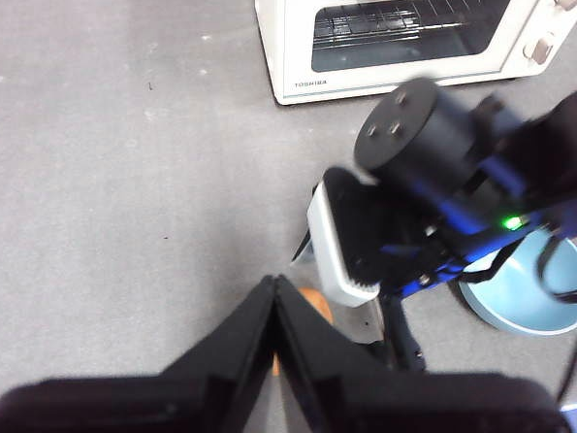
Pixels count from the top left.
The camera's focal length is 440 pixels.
### Should you shift left or right to be lined up with the blue bowl at pixel column 538, row 296?
Right

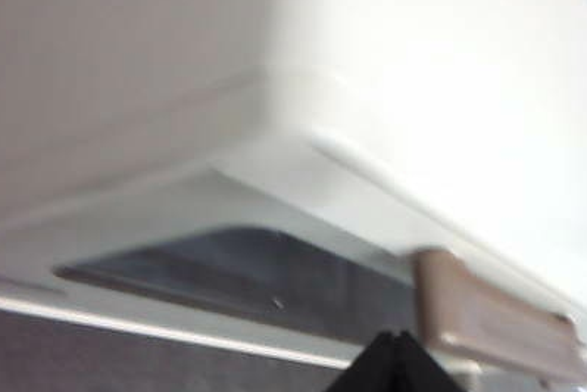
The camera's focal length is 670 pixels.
### Should you shift left or right to be lined up with the handle at pixel column 493, row 323?
Right

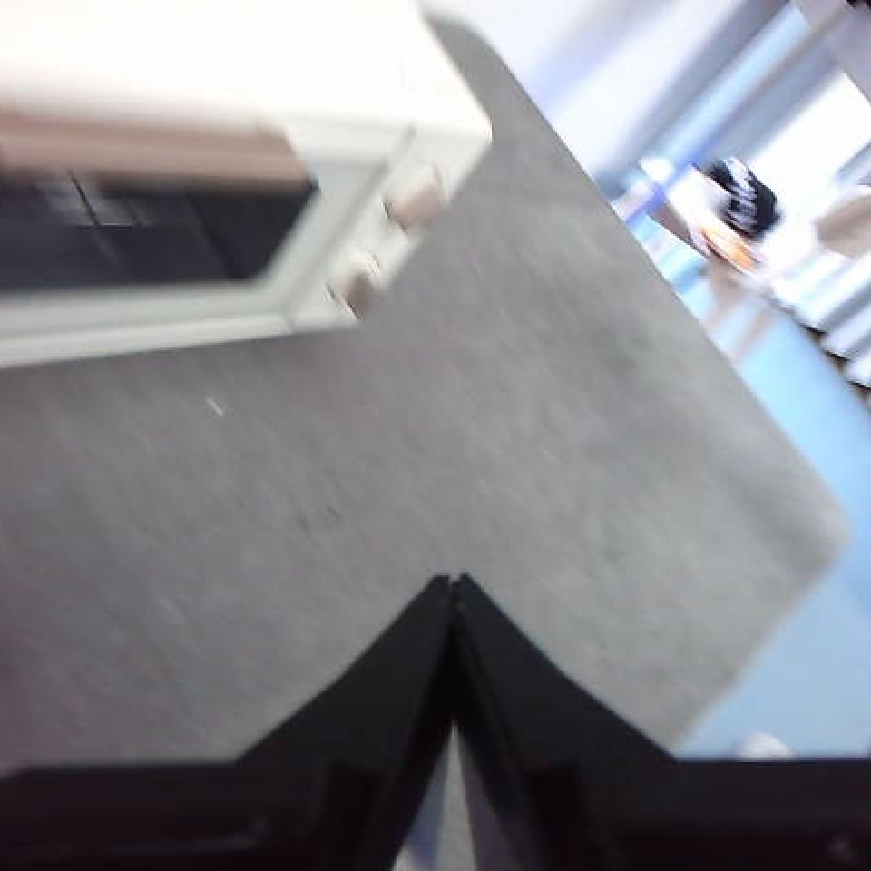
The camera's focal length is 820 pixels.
### Should you shift left or right to be lined up with the oven at pixel column 131, row 164?
Left

